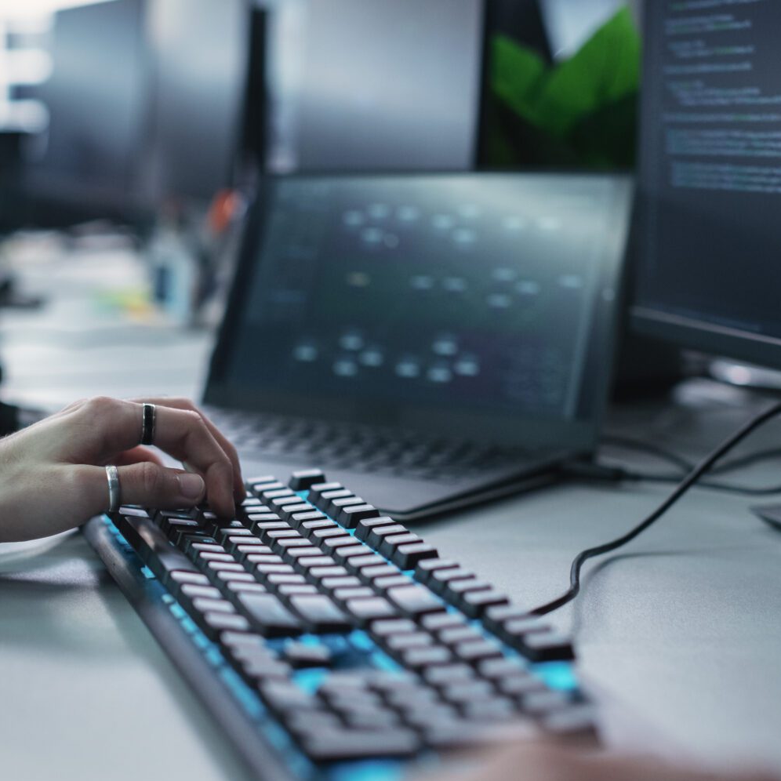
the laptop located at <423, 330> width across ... 0.31 m
